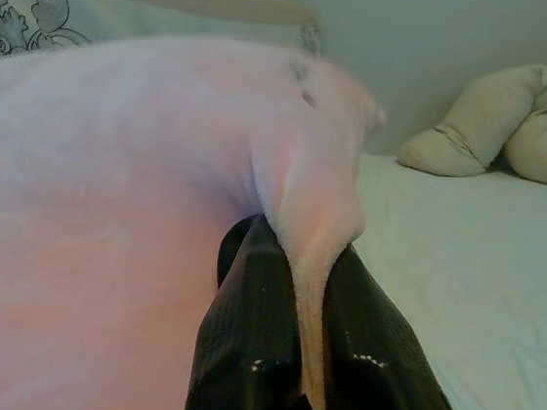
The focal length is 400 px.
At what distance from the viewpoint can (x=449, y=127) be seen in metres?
1.130

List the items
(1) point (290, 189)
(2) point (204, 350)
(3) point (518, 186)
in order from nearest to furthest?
1. (2) point (204, 350)
2. (1) point (290, 189)
3. (3) point (518, 186)

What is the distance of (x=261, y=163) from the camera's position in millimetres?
96

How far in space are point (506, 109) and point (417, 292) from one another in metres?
0.747

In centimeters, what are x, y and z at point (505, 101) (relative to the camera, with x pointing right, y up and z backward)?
(60.1, 27.0, -104.5)

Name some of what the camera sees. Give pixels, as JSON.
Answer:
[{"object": "pink blanket", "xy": [92, 165]}]

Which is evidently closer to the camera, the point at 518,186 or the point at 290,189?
the point at 290,189

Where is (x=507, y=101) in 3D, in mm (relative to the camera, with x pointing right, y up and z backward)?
(605, 270, -1043)

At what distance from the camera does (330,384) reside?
6.2 centimetres

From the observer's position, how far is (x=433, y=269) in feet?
1.940

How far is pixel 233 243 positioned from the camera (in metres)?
0.086

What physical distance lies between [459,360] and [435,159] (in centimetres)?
64.6

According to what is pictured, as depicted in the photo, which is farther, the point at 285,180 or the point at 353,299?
the point at 285,180

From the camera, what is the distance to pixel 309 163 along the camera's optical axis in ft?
0.292

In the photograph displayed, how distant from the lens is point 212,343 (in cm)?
6.0

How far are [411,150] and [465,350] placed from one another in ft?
2.147

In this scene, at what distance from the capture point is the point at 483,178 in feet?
3.038

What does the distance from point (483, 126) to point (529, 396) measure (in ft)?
2.769
